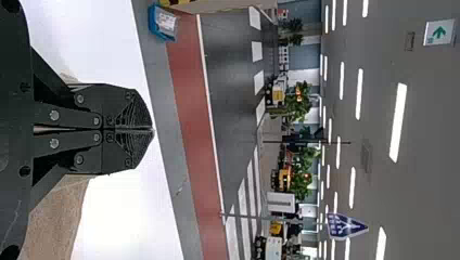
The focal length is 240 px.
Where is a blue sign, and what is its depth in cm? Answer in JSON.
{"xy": [345, 226], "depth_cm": 302.1}
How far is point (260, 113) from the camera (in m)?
7.892
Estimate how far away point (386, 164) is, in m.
4.112
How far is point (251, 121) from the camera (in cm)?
621.3
